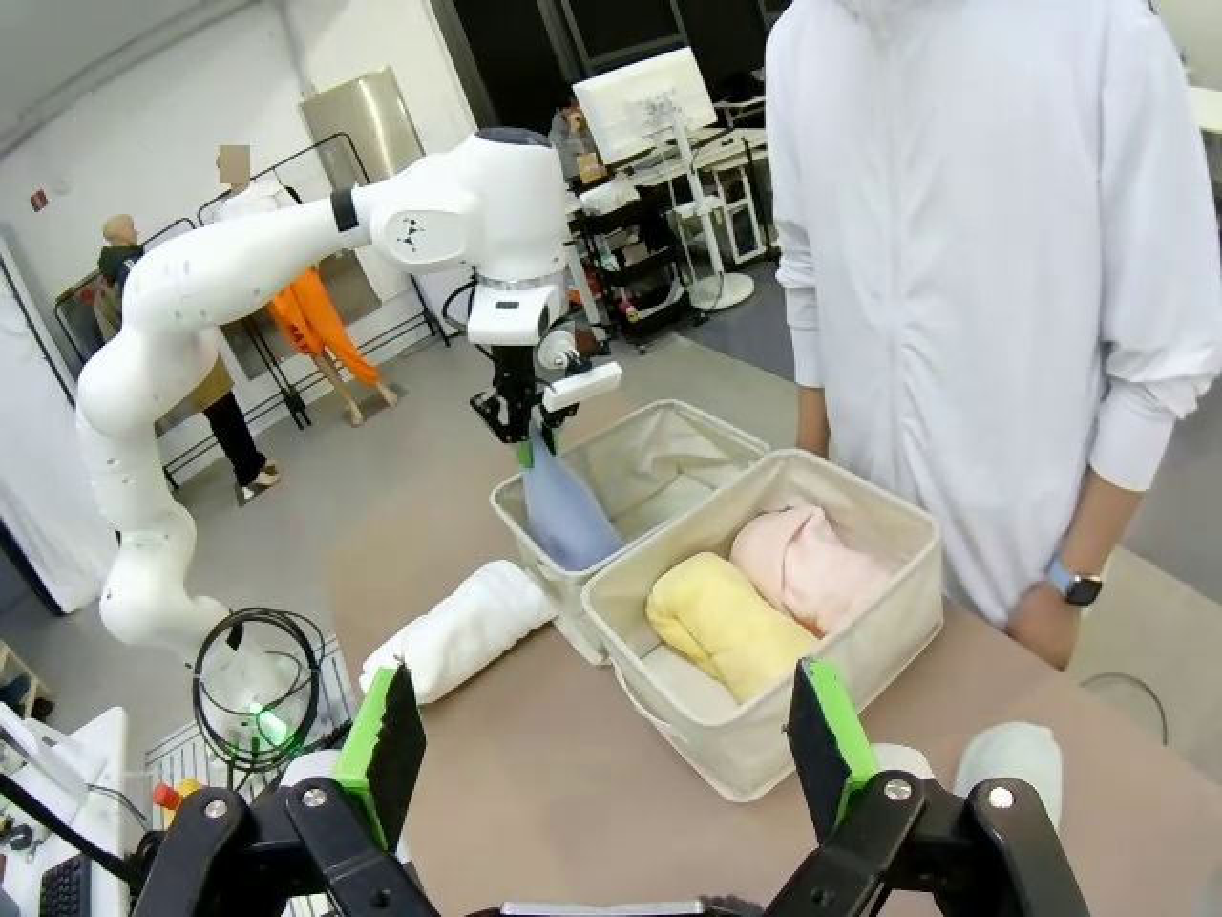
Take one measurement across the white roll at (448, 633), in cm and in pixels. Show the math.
Physical size ~ 9.2 cm
Edges: (431, 608), (477, 674)
Size in the image = sqrt((477 - 431)**2 + (674 - 608)**2) = 80 px
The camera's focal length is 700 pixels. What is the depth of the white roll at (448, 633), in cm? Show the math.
Distance = focal length * physical size / size in the image = 700 * 9.2 / 80 = 80.5 cm
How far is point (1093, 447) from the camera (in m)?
0.519
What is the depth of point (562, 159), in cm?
366.3
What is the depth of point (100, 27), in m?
2.598
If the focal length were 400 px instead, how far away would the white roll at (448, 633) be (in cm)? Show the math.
Distance = focal length * physical size / size in the image = 400 * 9.2 / 80 = 46.0 cm
